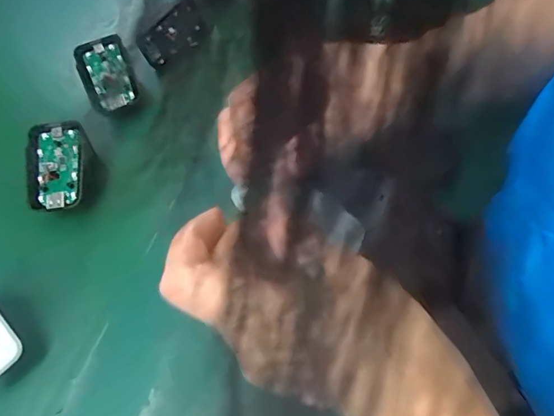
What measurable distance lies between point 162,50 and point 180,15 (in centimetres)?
3.8

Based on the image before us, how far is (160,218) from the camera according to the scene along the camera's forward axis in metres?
0.84

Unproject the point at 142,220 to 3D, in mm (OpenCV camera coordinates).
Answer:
(-259, 22, 851)

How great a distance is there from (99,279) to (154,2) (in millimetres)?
530

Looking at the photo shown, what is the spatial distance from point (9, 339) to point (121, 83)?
8.64 inches

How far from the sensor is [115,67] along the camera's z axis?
1.258ft

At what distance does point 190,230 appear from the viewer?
0.18m

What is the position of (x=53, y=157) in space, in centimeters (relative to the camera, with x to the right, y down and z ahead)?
(-17.5, -4.0, 34.6)

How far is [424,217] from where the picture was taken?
29.9cm

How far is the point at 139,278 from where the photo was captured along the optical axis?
884 mm

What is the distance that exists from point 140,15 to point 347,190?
66.9 centimetres

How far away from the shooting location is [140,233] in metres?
0.86

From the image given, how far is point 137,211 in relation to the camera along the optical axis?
2.751 ft

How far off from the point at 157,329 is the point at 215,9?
30.5 cm

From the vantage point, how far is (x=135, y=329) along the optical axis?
0.31 meters

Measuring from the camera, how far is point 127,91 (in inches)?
14.93

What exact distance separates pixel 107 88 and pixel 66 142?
69 mm

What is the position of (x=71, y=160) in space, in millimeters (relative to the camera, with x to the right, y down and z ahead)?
(-160, -38, 342)
